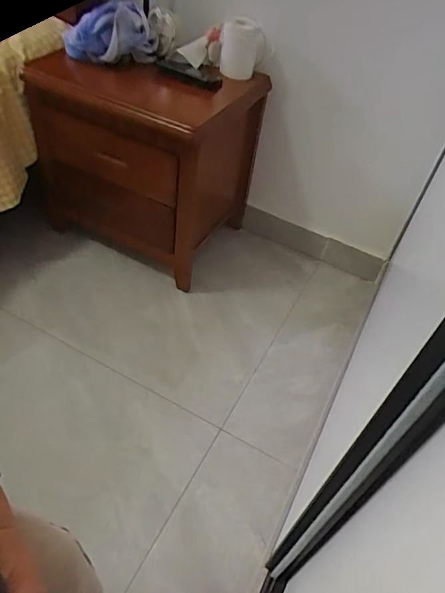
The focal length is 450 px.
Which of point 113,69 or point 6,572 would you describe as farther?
point 113,69

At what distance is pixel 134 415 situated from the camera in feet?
3.240

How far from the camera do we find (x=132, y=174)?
3.473 ft

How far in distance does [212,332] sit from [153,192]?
38.8 cm

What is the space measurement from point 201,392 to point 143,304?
316 millimetres

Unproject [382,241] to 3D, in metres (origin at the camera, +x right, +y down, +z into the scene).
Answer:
(0.488, -0.168, 1.370)

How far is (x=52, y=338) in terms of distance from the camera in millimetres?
1103

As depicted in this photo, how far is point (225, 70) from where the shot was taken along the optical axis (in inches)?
45.05

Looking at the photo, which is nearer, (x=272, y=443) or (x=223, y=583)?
(x=223, y=583)

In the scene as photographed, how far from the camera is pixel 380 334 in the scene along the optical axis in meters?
1.359

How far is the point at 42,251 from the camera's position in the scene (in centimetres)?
128.4

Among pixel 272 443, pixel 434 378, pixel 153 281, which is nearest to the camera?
pixel 434 378

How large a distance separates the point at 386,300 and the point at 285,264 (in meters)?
0.329

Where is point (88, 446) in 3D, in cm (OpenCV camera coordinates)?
(-27.8, 31.1, 92.6)

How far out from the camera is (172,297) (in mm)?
1246

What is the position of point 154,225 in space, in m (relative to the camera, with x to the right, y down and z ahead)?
(-0.172, -0.180, 1.139)

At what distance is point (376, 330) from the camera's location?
1359 mm

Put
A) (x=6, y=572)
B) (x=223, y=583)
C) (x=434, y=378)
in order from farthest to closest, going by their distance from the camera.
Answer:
(x=223, y=583) > (x=6, y=572) > (x=434, y=378)

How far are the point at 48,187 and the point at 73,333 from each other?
0.407 m

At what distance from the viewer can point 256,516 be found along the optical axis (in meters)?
0.870

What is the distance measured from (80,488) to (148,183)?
673 mm

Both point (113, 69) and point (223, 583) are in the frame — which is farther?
point (113, 69)

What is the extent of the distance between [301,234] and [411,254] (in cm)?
32.2
